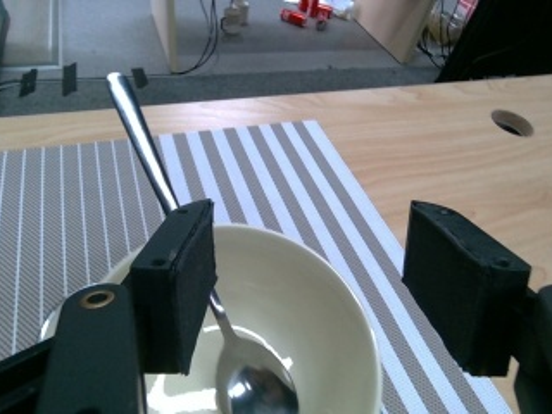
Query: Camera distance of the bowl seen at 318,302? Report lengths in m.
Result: 0.180 meters.
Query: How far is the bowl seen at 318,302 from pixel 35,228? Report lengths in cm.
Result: 19.1 centimeters.
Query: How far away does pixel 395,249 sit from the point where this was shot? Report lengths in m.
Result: 0.279 meters.
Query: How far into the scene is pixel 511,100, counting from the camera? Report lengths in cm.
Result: 46.0 centimeters.
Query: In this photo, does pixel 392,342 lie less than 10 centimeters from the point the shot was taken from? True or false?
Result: False.
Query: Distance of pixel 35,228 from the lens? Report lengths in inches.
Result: 9.6 inches.
